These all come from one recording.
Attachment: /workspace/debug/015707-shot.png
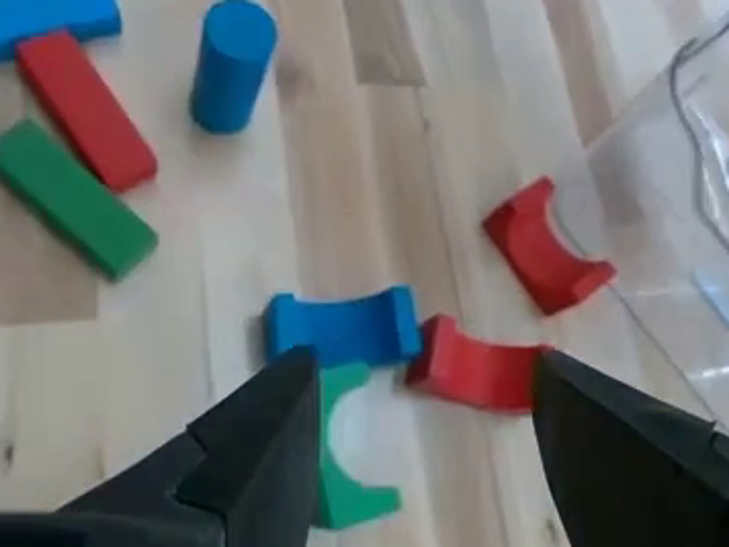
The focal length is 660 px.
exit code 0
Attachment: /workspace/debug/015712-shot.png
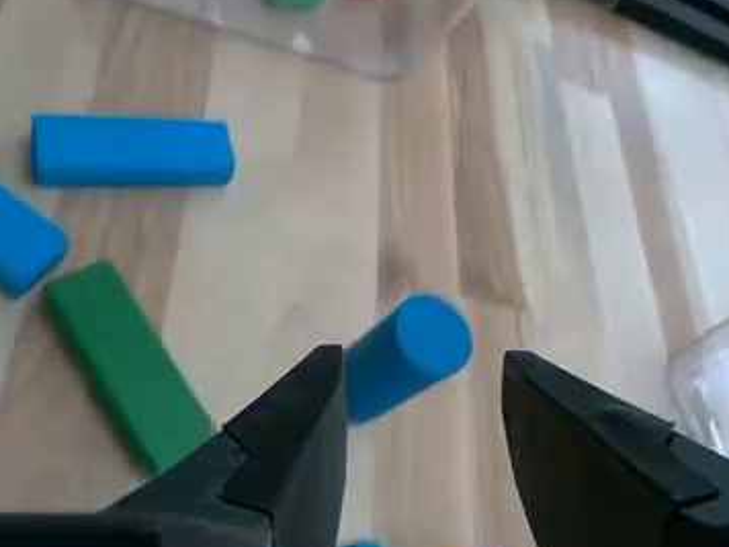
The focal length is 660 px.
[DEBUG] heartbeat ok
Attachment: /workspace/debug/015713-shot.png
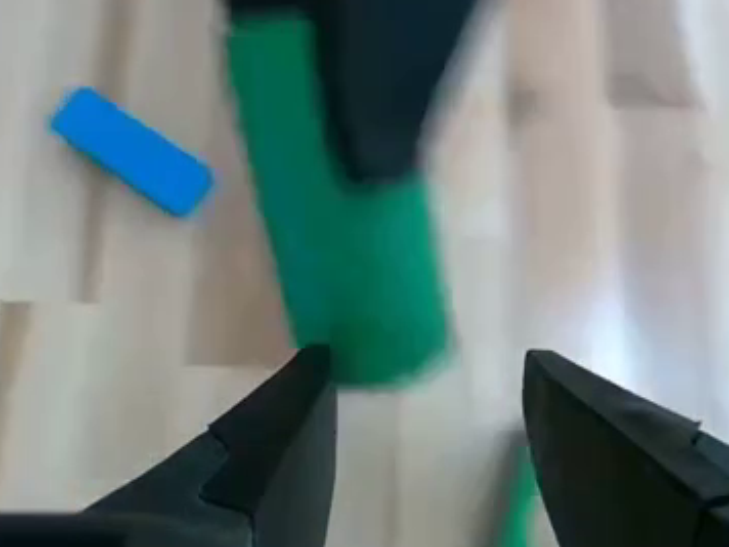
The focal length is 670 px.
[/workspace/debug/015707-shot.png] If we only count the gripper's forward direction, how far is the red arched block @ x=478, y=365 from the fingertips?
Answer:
About 0.174 m
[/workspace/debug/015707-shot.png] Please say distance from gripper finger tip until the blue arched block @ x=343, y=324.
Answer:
About 0.185 m
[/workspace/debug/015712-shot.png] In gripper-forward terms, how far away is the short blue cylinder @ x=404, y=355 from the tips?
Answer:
About 0.092 m
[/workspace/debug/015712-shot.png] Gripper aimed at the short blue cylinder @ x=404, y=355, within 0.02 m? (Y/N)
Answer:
N
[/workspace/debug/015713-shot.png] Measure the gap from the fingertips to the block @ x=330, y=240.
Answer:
About 0.029 m
